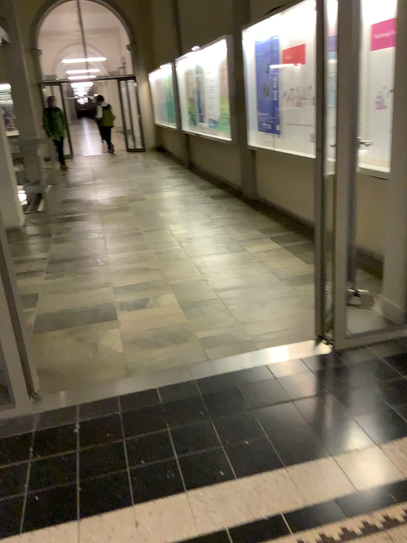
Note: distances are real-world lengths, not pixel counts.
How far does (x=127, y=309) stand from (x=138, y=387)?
106cm

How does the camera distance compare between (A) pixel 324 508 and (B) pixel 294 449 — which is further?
(B) pixel 294 449

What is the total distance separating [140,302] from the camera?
3645 millimetres

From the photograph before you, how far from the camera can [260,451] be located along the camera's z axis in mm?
2028

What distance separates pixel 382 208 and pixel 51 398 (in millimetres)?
2226

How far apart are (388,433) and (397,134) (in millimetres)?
1585

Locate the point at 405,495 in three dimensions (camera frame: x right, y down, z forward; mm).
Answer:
(726, 805, 1761)

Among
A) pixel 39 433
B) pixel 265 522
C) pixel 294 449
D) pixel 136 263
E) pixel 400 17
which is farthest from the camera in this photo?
pixel 136 263

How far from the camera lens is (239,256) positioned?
4.49m

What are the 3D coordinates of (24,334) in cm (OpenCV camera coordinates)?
(-111, 39, 303)

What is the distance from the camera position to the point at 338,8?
11.2 ft

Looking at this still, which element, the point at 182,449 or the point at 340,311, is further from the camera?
the point at 340,311

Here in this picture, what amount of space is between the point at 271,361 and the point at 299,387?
0.28m

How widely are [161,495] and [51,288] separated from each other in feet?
8.40

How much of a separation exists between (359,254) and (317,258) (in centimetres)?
106

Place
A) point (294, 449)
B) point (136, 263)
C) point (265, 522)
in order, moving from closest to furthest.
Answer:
point (265, 522) < point (294, 449) < point (136, 263)

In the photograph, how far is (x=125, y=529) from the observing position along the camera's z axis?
1.72 meters

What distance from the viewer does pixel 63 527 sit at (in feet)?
5.72

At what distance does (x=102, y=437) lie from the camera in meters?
2.20

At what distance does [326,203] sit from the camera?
2629 mm

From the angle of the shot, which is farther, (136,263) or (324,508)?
(136,263)

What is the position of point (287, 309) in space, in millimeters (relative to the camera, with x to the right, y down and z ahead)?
(576, 256, 3325)

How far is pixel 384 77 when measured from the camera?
3.69m
